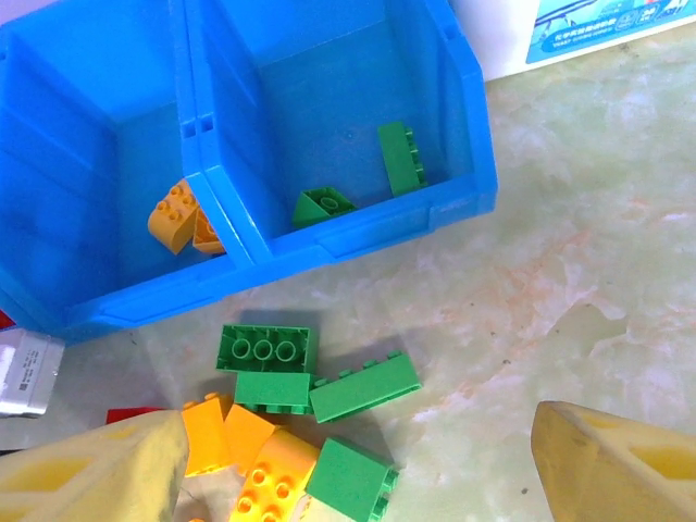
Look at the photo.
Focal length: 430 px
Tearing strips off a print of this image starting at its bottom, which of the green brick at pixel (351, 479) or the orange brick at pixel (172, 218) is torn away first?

the green brick

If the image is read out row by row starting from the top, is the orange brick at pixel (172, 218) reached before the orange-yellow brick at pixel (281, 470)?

yes

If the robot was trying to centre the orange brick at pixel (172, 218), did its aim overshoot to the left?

no

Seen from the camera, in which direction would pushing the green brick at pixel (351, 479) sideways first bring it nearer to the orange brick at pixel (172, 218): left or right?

left

